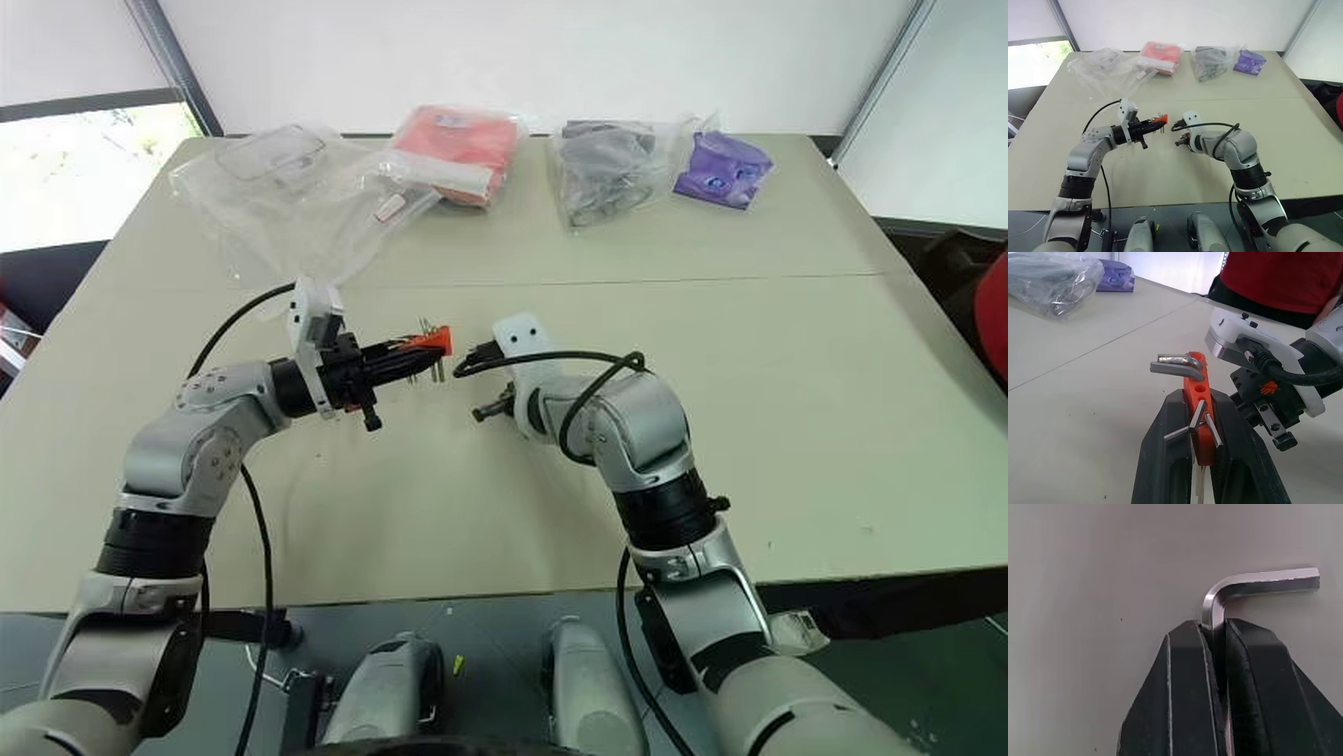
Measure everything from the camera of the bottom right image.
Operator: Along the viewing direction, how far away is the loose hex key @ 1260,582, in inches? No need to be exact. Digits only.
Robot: 4
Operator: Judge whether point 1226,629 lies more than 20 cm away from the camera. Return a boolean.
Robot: false
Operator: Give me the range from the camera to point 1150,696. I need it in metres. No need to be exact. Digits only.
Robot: 0.07
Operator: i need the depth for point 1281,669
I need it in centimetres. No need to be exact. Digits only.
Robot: 7
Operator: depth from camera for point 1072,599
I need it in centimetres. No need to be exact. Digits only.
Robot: 10
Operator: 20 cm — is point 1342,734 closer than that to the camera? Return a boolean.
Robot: true
